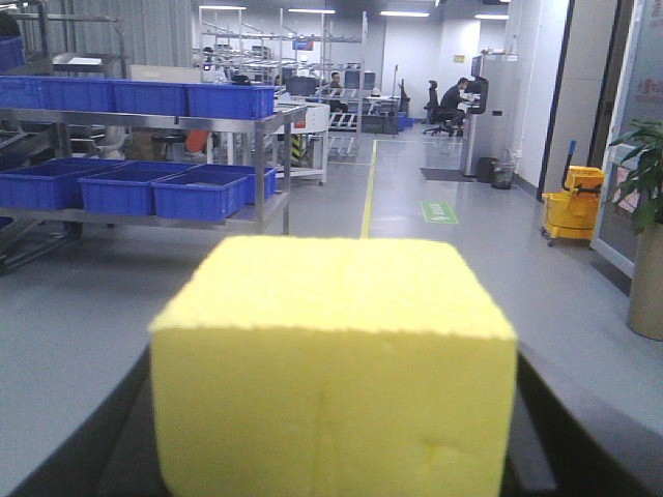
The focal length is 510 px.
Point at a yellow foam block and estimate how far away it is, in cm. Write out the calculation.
Pixel: (334, 362)
Endpoints: (150, 366), (516, 366)
Span in pixels = 516 - 150 = 366 px
Actual span ~ 4.9 cm
Distance = focal length * actual span / span in pixels = 510 * 4.9 / 366 = 6.8 cm
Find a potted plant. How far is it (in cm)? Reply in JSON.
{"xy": [643, 228], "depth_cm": 211.5}
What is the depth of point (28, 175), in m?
2.616
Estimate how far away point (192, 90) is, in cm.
244.7
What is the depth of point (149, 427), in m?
0.081
